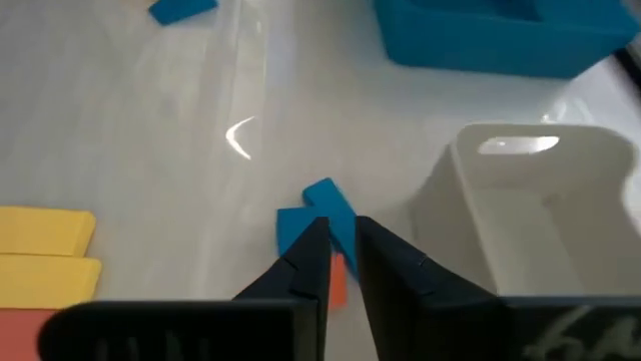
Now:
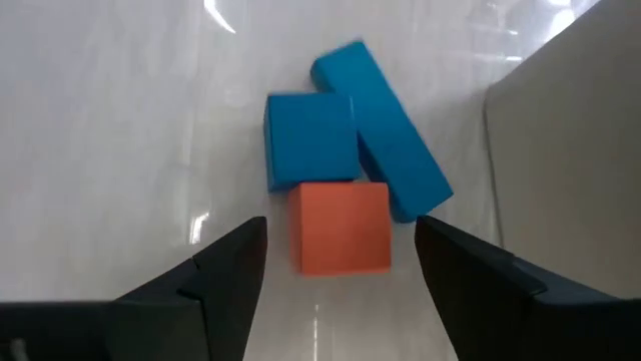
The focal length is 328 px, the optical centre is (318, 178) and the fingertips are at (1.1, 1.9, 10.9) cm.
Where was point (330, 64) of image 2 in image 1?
[311, 192]
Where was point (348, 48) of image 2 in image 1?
[321, 182]
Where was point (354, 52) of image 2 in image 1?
[325, 184]
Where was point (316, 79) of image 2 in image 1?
[305, 199]
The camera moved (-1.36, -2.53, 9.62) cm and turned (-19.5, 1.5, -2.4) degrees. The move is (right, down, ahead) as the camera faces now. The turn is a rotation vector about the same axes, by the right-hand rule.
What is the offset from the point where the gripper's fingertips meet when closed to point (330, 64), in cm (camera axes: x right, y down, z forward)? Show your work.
In image 1: (311, 192)
Lens distortion: small
Corrected for the turn = (311, 192) rotated by (19.5, -1.5, 2.4) degrees = (304, 77)
Parallax in x = 304 − 330 = -26 px
Pixels from centre = 304 − 318 = -14 px
Depth = (focal length × move right − pixels from centre × move ahead) / parallax = (328 × (-1.36) − (-14) × 9.62) / (-26) = (-446.08 − (-134.68)) / (-26) = -311.4 / (-26) = 12.0 cm
Right of the camera = (x − centre x) × depth / focal length = (330 − 318) × 12.0 / 328 = 0.4 cm
Down from the camera = (y − centre y) × depth / focal length = (64 − 178) × 12.0 / 328 = -4.2 cm
Offset = (right, down, depth) − fingertips = (0.4, -4.2, 12.0) − (1.1, 1.9, 10.9) = (-0.7, -6.1, 1.1) cm
Is that point where the fingertips would close? no
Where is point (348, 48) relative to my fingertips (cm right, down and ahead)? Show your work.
In image 1: (321, 182)
Lens distortion: small
Corrected for the turn = (321, 182) rotated by (19.5, -1.5, 2.4) degrees = (315, 66)
Parallax in x = 315 − 348 = -33 px
Pixels from centre = 315 − 318 = -3 px
Depth = (focal length × move right − pixels from centre × move ahead) / parallax = (328 × (-1.36) − (-3) × 9.62) / (-33) = (-446.08 − (-28.86)) / (-33) = -417.22 / (-33) = 12.6 cm
Right of the camera = (x − centre x) × depth / focal length = (348 − 318) × 12.6 / 328 = 1.2 cm
Down from the camera = (y − centre y) × depth / focal length = (48 − 178) × 12.6 / 328 = -5.0 cm
Offset = (right, down, depth) − fingertips = (1.2, -5.0, 12.6) − (1.1, 1.9, 10.9) = (0.1, -6.9, 1.7) cm
Is that point where the fingertips would close? no
